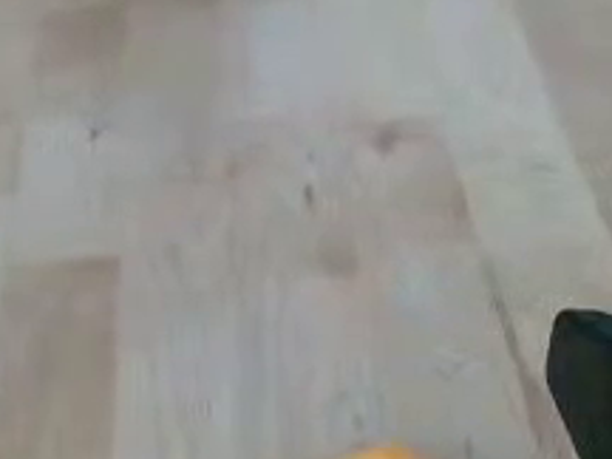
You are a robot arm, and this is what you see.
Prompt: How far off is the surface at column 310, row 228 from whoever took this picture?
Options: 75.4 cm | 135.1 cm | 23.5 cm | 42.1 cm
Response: 42.1 cm

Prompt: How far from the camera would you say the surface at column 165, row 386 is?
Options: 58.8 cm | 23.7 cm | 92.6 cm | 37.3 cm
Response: 37.3 cm

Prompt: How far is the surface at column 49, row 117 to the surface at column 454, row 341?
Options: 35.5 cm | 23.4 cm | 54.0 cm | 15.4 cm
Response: 23.4 cm

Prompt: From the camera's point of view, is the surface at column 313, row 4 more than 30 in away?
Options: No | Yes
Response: No

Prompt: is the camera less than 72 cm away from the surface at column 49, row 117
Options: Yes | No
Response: Yes

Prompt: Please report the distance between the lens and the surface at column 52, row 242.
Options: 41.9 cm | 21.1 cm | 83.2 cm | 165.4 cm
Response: 41.9 cm

